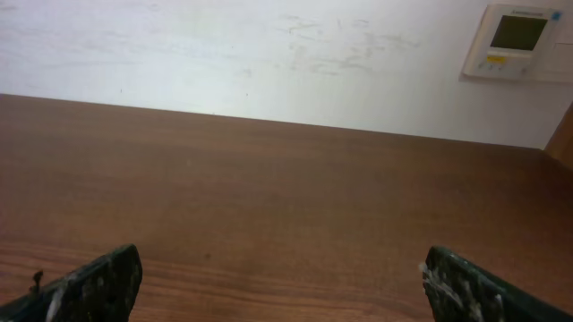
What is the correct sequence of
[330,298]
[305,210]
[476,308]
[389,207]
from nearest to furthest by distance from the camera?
[476,308] → [330,298] → [305,210] → [389,207]

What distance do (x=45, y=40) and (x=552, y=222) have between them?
92.8 cm

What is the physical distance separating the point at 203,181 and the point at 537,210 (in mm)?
508

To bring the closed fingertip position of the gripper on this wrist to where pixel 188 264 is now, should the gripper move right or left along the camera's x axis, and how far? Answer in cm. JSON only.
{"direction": "left", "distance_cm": 9.7}

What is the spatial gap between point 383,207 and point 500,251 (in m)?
0.146

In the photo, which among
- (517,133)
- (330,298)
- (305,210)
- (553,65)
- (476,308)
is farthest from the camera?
(517,133)

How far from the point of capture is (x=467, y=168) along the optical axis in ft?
1.763

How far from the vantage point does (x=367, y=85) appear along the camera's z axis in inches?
23.11

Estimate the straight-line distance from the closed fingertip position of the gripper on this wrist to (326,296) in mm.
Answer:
211

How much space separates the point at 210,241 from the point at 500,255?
347mm

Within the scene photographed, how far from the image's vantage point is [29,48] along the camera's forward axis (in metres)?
0.570

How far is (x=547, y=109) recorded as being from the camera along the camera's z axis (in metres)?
0.600

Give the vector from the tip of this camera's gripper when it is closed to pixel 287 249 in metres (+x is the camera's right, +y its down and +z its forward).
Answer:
(0.005, 0.065, 0.231)

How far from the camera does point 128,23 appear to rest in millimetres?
542

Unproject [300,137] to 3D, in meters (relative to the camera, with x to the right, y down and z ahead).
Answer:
(0.032, -0.045, 0.577)

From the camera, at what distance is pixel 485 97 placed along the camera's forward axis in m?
0.590

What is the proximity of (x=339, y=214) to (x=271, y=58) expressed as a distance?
0.339m

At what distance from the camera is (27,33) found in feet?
1.823

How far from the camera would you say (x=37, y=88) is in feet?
1.997

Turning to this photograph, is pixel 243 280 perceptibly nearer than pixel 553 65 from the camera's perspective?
Yes

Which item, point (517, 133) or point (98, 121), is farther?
point (517, 133)

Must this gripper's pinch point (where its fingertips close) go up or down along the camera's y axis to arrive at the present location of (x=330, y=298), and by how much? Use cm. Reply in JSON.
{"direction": "down", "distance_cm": 9.8}

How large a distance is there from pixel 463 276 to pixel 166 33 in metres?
0.609

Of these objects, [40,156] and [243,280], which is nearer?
[243,280]

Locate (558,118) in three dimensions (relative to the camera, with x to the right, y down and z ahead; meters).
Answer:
(0.578, -0.087, 0.607)

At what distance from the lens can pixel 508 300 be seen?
62 mm

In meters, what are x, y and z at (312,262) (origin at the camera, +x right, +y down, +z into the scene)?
(0.031, 0.110, 0.312)
